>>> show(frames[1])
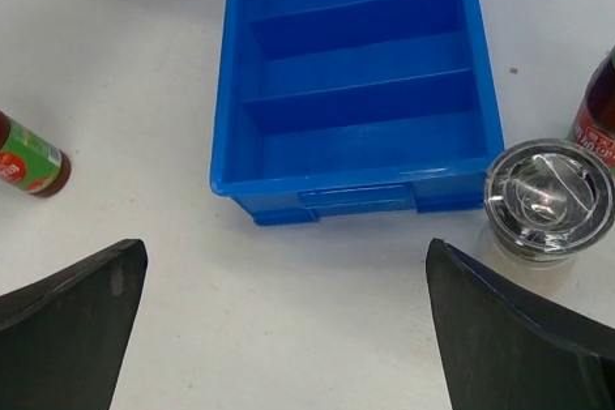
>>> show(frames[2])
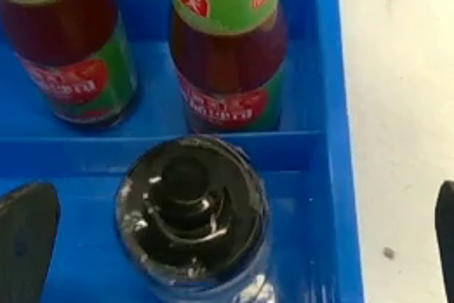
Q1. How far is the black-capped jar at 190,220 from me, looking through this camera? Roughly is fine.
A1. 9 inches

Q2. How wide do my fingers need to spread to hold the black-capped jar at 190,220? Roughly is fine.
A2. 2 inches

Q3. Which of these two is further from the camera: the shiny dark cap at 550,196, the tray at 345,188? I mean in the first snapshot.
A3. the tray

